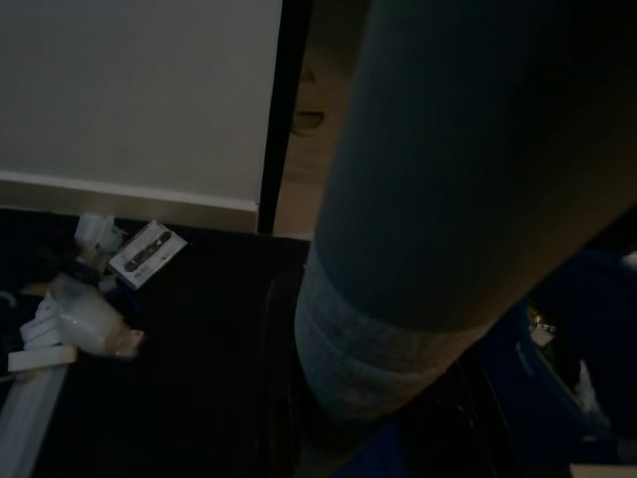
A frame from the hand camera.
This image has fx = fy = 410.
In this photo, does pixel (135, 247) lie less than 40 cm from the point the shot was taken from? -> No
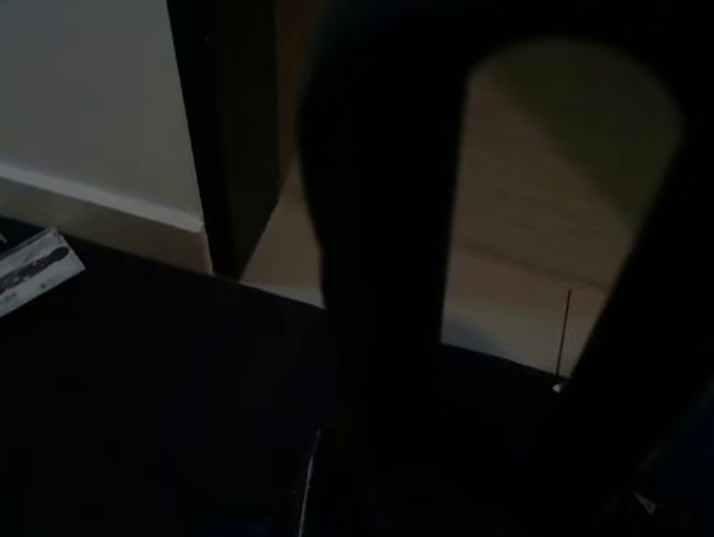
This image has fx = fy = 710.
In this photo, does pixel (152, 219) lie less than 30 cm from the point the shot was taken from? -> No
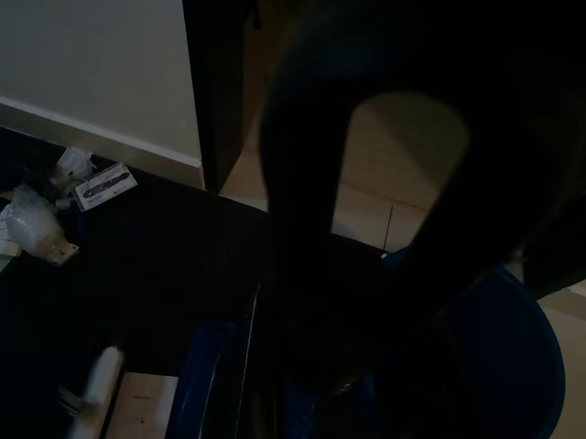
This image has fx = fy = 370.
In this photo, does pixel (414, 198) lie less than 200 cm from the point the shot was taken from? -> Yes
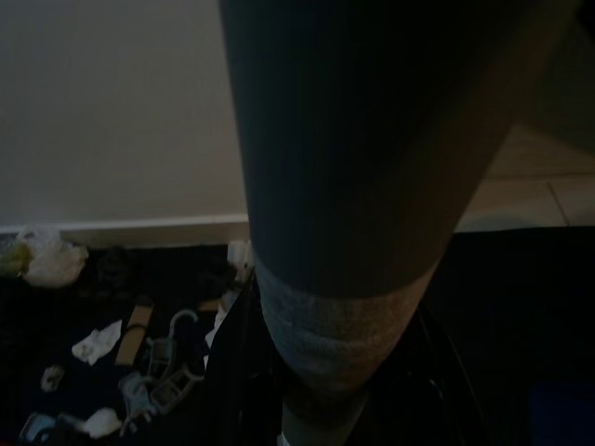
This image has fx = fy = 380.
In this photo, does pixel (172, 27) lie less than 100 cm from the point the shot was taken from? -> Yes
